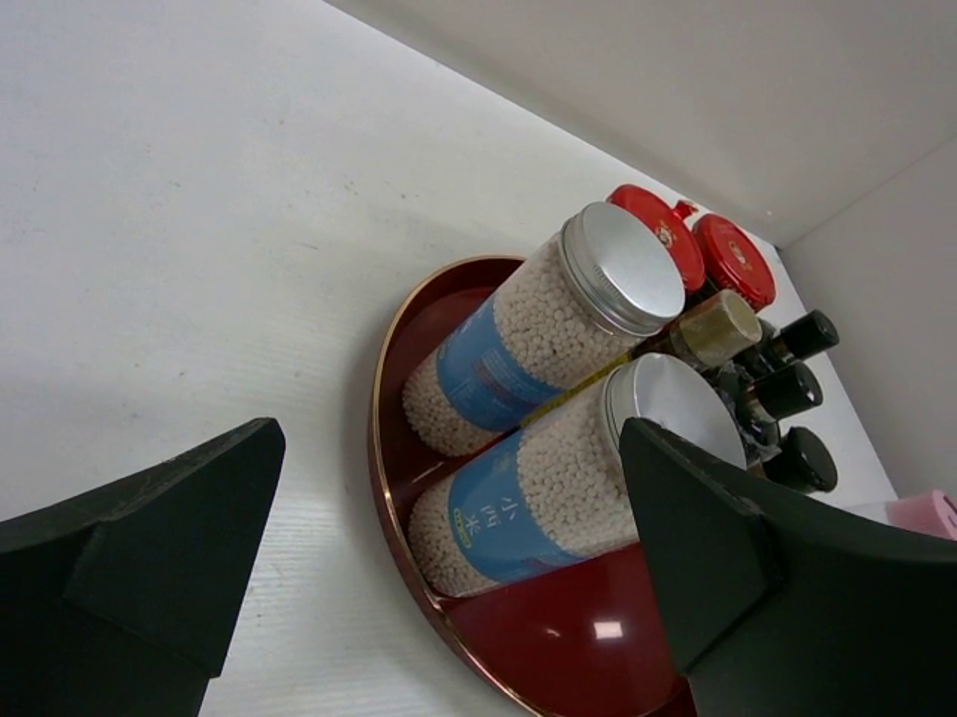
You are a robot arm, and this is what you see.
gripper nearer the red tray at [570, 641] vs the bottle at [805, 336]: red tray
